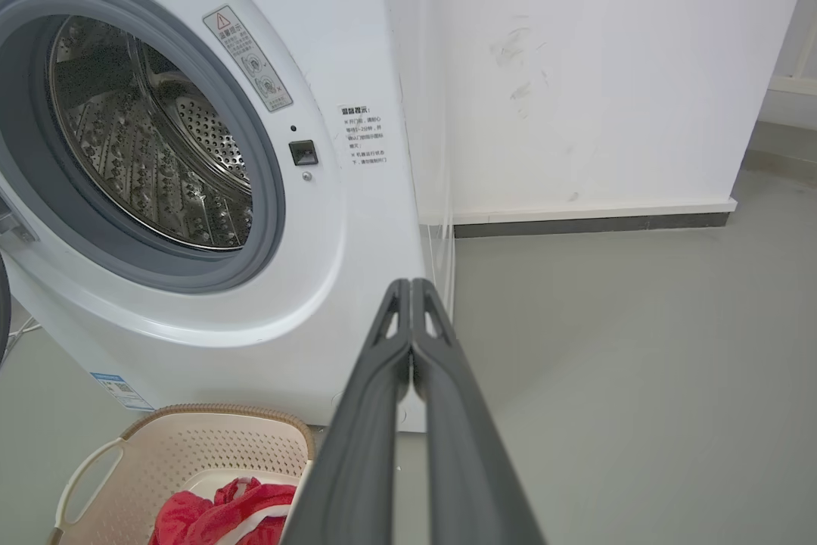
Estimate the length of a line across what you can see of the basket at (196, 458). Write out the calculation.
Actual span ≈ 30.2 cm
Opposite edges: (55, 515), (297, 419)
Span in pixels = √((297 − 55)² + (515 − 419)²) = 260 px
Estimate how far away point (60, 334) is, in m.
0.565
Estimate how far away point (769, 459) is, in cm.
49.0
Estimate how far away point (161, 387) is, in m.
0.622
